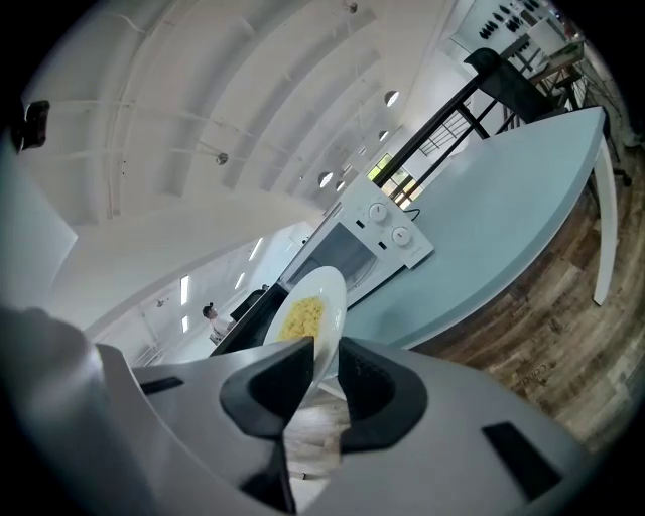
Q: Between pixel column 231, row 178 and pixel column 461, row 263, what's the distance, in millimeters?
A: 4063mm
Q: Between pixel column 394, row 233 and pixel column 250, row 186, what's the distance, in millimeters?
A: 4330mm
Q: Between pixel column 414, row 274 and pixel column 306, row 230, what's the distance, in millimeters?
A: 5341mm
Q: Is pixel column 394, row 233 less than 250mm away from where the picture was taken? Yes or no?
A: no
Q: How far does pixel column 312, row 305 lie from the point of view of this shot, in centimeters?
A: 16cm
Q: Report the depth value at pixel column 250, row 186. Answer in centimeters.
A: 357cm
